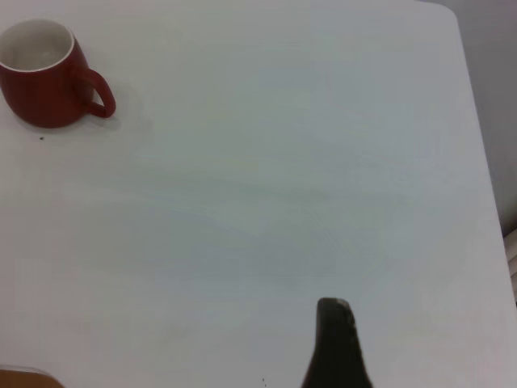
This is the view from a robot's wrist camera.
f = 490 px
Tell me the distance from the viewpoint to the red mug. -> 48.0 centimetres
